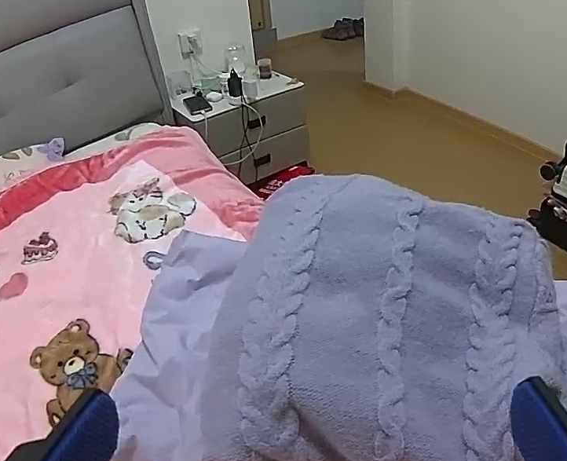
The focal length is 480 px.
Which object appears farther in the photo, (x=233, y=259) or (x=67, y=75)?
(x=67, y=75)

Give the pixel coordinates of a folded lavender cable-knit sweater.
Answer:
[386, 326]

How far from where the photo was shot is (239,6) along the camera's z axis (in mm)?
1887

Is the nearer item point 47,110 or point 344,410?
point 344,410

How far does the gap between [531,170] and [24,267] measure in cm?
189.7

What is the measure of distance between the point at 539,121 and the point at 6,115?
211.3 cm

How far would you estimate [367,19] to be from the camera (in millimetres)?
2555

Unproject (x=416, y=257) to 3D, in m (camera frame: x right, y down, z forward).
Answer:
(0.096, 0.019, 0.341)

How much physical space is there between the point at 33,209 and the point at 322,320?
1.105m

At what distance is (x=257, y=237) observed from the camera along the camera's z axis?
0.400m

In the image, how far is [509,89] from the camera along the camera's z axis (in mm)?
1996

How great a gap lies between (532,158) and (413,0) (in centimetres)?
105.4

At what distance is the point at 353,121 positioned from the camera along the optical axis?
2364 millimetres

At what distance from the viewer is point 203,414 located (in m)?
0.304

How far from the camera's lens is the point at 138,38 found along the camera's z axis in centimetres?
156.1

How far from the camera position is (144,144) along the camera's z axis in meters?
1.384

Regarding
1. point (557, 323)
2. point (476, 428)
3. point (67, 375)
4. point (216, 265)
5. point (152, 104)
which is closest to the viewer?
point (476, 428)

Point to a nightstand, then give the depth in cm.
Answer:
(243, 115), 163.7 cm

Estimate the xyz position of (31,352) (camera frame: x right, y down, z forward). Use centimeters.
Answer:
(-46.5, 21.4, 78.2)
